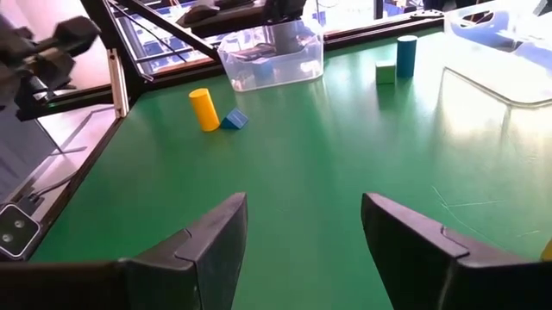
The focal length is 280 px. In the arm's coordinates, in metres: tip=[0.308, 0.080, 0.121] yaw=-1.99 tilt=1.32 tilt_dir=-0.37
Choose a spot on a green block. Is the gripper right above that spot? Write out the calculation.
Green block: pixel (384, 65)
Spot straight below the gripper: below the picture
Error right in the picture ≈ 0.141 m
Error up in the picture ≈ 0.393 m
Picture right, in the arm's axes = (cos(yaw), sin(yaw)) = (cos(-1.99), sin(-1.99)) = (-0.407, -0.913)
Picture up, in the arm's axes = (-sin(yaw), cos(yaw)) = (0.913, -0.407)
Move = error right × picture right + error up × picture up = 0.141 × (-0.407, -0.913) + 0.393 × (0.913, -0.407) = (0.301, -0.289) m
Target = tip + move = (0.308, 0.080) + (0.301, -0.289) = (0.609, -0.209) m
Distance to move = √(0.301² + (-0.289)²) = 0.417 m
Lined up (within 0.02 m)? 0.417 ≥ 0.02, so no
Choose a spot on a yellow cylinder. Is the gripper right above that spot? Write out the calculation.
Yellow cylinder: pixel (200, 96)
Spot straight below the gripper: below the picture
Error right in the picture ≈ -0.147 m
Error up in the picture ≈ 0.312 m
Picture right, in the arm's axes = (cos(yaw), sin(yaw)) = (cos(-1.99), sin(-1.99)) = (-0.407, -0.913)
Picture up, in the arm's axes = (-sin(yaw), cos(yaw)) = (0.913, -0.407)
Move = error right × picture right + error up × picture up = -0.147 × (-0.407, -0.913) + 0.312 × (0.913, -0.407) = (0.345, 0.007) m
Target = tip + move = (0.308, 0.080) + (0.345, 0.007) = (0.653, 0.087) m
Distance to move = √(0.345² + 0.007²) = 0.345 m
Lined up (within 0.02 m)? 0.345 ≥ 0.02, so no
